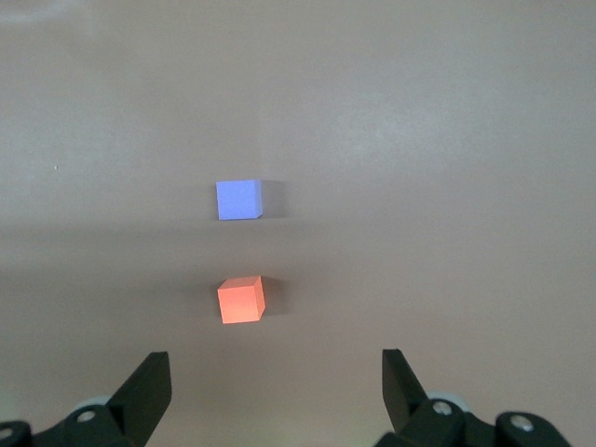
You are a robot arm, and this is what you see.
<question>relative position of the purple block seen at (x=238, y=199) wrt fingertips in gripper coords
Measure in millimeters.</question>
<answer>80 to the left, 53 up and 401 forward</answer>
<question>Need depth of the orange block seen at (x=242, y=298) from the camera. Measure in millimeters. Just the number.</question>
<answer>586</answer>
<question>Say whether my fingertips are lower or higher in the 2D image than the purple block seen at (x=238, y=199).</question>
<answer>lower</answer>
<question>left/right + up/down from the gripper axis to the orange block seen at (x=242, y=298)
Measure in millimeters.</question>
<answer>79 to the left and 108 down</answer>
